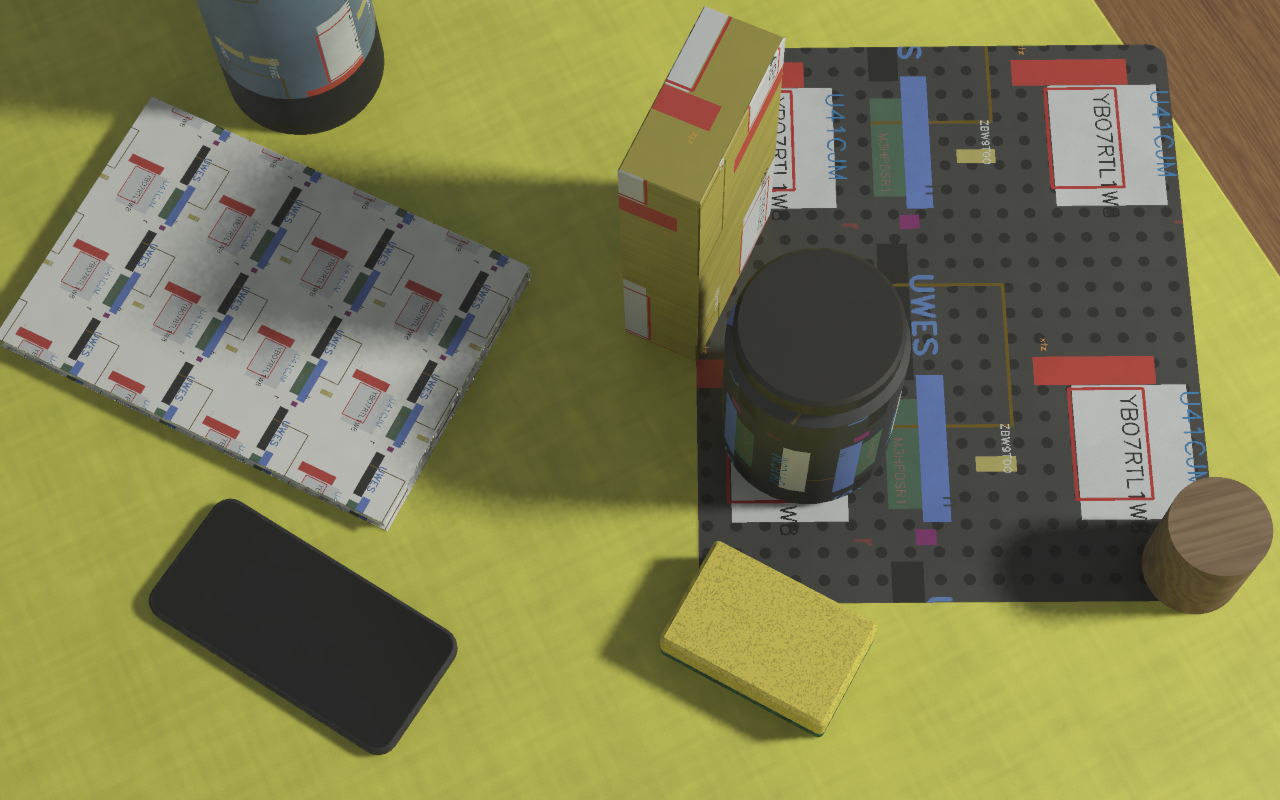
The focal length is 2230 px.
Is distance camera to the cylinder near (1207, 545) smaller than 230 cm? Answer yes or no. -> Yes.
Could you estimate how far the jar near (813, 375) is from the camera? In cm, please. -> 102.1 cm.
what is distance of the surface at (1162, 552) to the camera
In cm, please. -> 108.1 cm.
